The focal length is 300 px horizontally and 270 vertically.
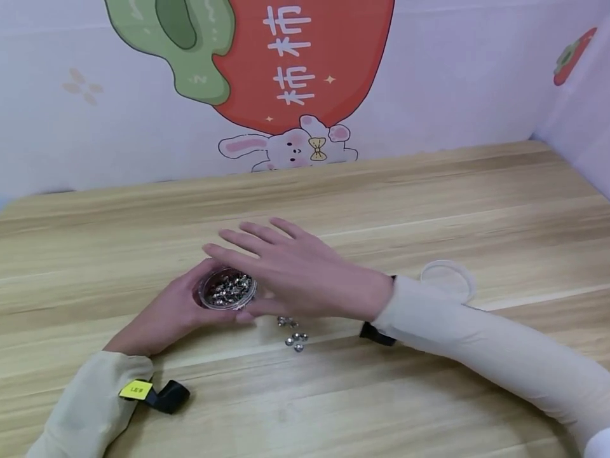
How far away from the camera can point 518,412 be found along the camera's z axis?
10.89 inches

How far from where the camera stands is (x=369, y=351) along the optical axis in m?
0.340

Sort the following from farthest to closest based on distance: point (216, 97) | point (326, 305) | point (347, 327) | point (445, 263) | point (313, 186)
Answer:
point (313, 186) > point (216, 97) > point (445, 263) > point (347, 327) > point (326, 305)

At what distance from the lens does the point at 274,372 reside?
339 millimetres

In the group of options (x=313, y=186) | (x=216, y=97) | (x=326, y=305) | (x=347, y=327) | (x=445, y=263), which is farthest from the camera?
(x=313, y=186)

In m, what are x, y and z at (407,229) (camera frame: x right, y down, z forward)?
(0.158, 0.000, 0.444)

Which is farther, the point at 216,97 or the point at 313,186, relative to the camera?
the point at 313,186

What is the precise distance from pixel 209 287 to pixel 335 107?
1.167 ft

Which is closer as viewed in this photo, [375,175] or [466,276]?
[466,276]

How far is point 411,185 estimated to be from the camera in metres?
0.512

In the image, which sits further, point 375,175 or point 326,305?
point 375,175

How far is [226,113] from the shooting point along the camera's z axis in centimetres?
48.2

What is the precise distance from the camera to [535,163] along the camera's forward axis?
51.6 cm

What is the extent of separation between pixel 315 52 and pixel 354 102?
0.098 metres

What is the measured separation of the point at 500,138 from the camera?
567 mm

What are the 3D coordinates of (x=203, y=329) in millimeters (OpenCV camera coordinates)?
(-121, 134, 376)

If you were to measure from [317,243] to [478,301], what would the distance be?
232 mm

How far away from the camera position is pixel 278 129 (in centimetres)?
50.7

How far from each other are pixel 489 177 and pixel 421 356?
375 millimetres

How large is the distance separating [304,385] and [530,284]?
1.055 ft

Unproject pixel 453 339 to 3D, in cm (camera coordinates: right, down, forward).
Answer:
(12.7, 10.5, 24.2)

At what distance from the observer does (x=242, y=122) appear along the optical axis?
1.628 feet

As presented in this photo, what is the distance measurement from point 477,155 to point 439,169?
0.304 ft
